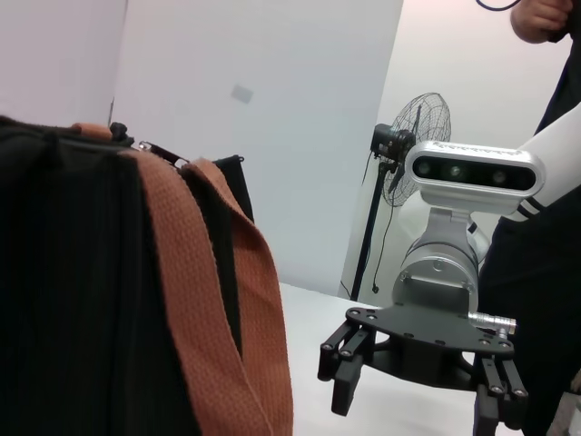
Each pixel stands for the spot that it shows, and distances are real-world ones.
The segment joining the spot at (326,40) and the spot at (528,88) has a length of 1.80 m.
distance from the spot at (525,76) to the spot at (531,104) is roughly 0.11 m
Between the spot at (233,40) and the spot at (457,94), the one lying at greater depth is the spot at (457,94).
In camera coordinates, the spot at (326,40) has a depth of 0.80 m.
